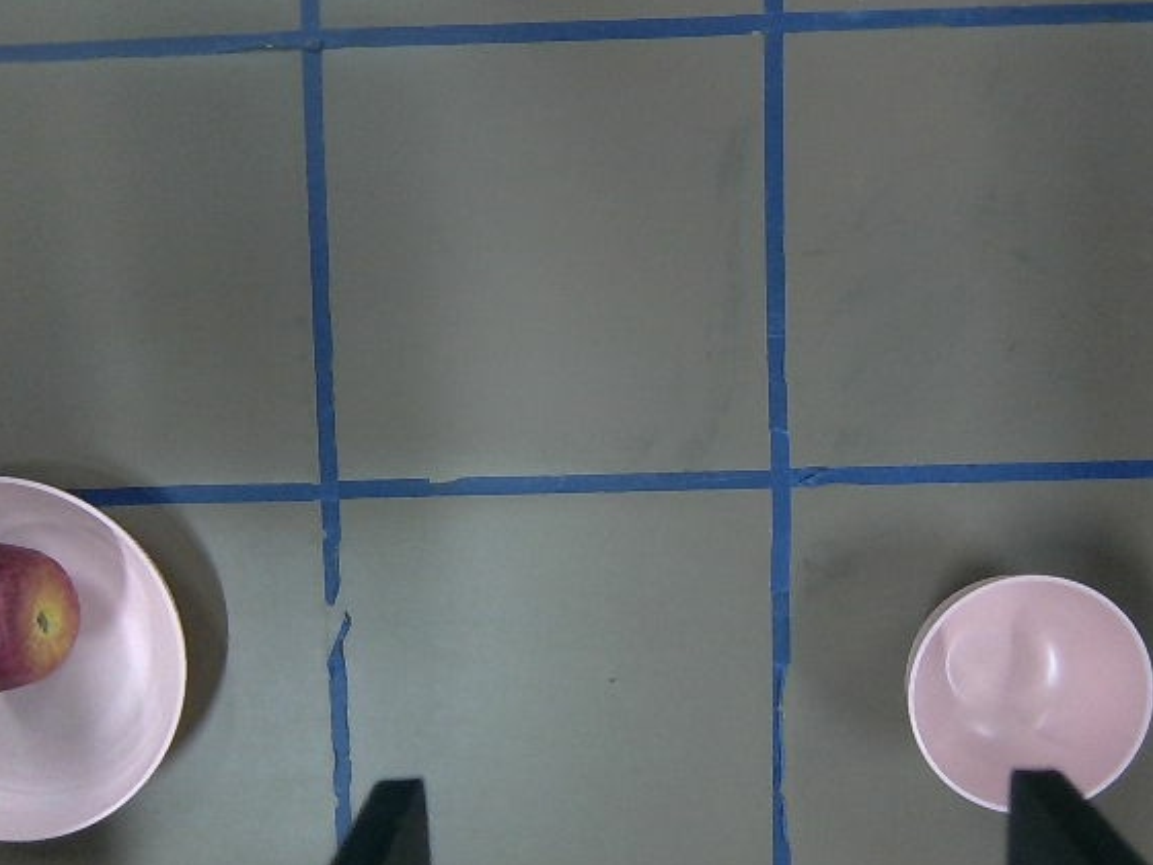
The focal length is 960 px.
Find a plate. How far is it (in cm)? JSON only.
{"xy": [72, 742], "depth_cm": 51.8}
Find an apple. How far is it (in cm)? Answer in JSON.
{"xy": [27, 592], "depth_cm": 46.1}
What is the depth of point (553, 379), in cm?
50.4
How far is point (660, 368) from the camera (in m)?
0.503
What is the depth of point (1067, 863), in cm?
12.5
